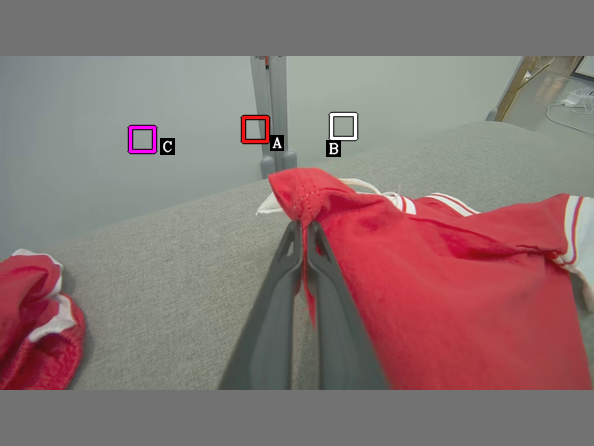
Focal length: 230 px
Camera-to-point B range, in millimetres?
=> 662
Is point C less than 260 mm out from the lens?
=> No
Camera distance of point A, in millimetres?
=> 552
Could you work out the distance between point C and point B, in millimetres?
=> 512
